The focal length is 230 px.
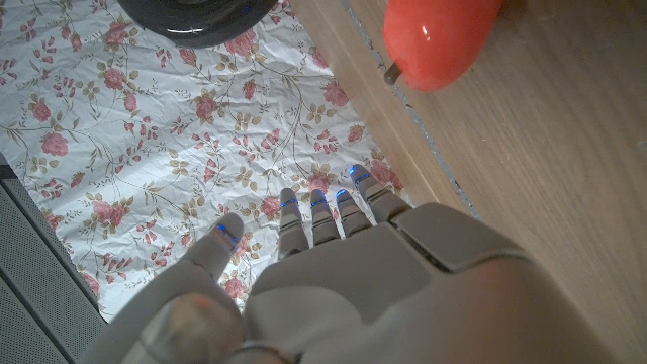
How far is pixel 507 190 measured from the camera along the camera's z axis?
205 millimetres

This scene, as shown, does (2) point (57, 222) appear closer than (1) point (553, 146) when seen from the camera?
No

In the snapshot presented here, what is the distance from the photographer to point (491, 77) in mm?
152

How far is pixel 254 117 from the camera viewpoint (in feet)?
1.788

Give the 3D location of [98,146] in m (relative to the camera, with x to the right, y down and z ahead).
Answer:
(-0.572, -0.098, 0.588)

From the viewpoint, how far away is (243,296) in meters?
0.553

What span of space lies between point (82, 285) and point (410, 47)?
156.7 centimetres

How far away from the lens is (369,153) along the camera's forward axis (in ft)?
1.777

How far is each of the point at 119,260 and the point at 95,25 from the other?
1.778ft

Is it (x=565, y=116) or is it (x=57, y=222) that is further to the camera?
(x=57, y=222)

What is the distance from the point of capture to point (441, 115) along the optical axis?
0.231 m

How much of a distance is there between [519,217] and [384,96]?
0.214m

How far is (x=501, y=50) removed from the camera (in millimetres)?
135

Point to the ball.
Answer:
[439, 40]

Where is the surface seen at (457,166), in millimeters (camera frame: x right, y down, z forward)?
(160, -22, 260)

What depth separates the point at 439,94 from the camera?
214 mm

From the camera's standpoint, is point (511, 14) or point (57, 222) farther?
point (57, 222)

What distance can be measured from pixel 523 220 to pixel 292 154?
428 millimetres
